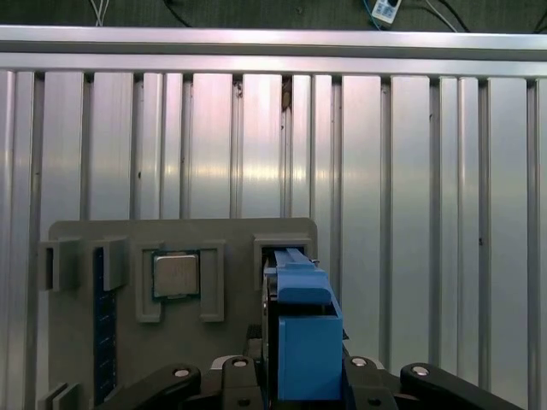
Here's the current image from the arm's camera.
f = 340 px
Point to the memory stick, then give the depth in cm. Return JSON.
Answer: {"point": [103, 341], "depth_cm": 24}
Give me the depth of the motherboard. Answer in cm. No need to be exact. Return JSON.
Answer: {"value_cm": null}
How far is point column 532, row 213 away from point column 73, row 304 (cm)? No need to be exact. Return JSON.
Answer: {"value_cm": 37}
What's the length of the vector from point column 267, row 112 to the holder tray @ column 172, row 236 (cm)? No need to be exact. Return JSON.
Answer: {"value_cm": 12}
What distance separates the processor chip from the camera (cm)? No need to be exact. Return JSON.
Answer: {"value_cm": 25}
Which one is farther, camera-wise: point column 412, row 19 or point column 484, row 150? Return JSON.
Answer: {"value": "point column 412, row 19"}
